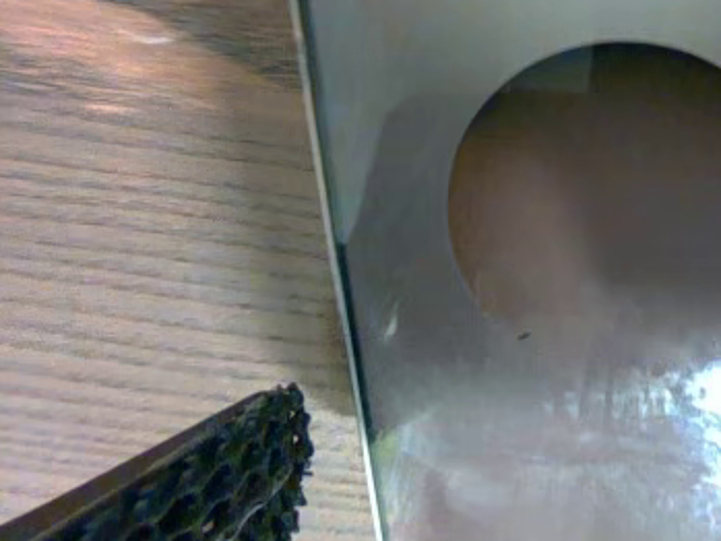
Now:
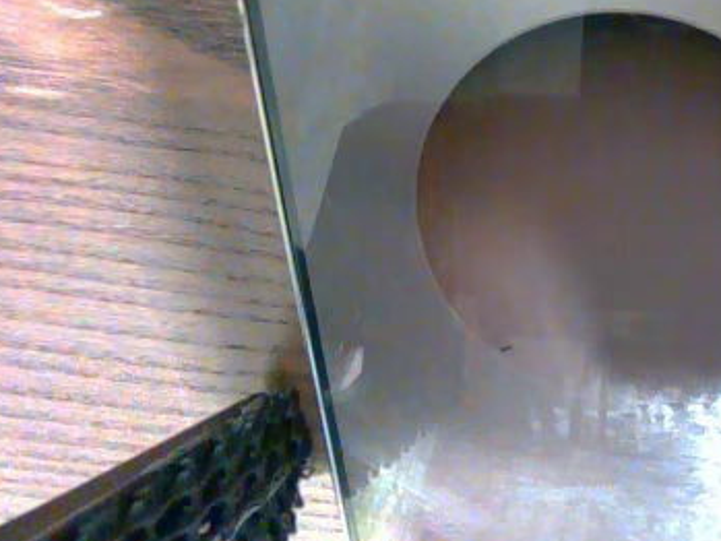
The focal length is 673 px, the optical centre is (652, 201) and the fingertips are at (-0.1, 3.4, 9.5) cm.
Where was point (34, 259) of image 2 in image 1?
[99, 257]
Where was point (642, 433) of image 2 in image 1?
[644, 415]
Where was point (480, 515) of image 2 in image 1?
[497, 491]
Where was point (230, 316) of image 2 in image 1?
[272, 310]
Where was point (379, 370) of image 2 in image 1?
[408, 358]
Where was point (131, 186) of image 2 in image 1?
[189, 192]
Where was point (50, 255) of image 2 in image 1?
[114, 254]
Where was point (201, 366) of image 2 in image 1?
[244, 356]
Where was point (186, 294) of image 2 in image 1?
[235, 289]
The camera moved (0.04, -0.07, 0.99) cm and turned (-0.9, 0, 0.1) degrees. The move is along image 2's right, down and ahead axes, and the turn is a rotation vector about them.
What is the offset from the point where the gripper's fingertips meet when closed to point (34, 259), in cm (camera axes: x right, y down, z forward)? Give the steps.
Same point in image 1: (99, 257)
Lens distortion: small
Corrected for the turn = (99, 257) rotated by (0.9, 0, -0.1) degrees = (100, 247)
Parallax in x = 100 - 34 = 66 px
Pixels from centre = 100 - 652 = -552 px
Depth = (focal length * move right - pixels from centre * move ahead) / parallax = (673 * 0.04 - (-552) * 0.99) / 66 = (26.92 - (-546.48)) / 66 = 573.4 / 66 = 8.7 cm
Right of the camera = (x - centre x) * depth / focal length = (34 - 652) * 8.7 / 673 = -8.0 cm
Down from the camera = (y - centre y) * depth / focal length = (259 - 201) * 8.7 / 673 = 0.7 cm
From the fingertips = (right, down, depth) - fingertips = (-8.0, 0.7, 8.7) - (-0.1, 3.4, 9.5) = (-7.9, -2.7, -0.8) cm
Would the fingertips close on that exact spot? no
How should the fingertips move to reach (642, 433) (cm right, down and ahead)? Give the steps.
Same point in image 1: (644, 415)
Lens distortion: small
Corrected for the turn = (644, 415) rotated by (0.9, 0, -0.1) degrees = (644, 403)
Parallax in y = 403 - 433 = -30 px
Pixels from centre = 403 - 201 = 202 px
Depth = (focal length * move down - pixels from centre * move ahead) / parallax = (673 * (-0.07) - 202 * 0.99) / (-30) = (-47.11 - 199.98) / (-30) = -247.09 / (-30) = 8.2 cm
Right of the camera = (x - centre x) * depth / focal length = (642 - 652) * 8.2 / 673 = -0.1 cm
Down from the camera = (y - centre y) * depth / focal length = (433 - 201) * 8.2 / 673 = 2.8 cm
From the fingertips = (right, down, depth) - fingertips = (-0.1, 2.8, 8.2) - (-0.1, 3.4, 9.5) = (0.0, -0.6, -1.3) cm
Would the fingertips close on that exact spot? maybe
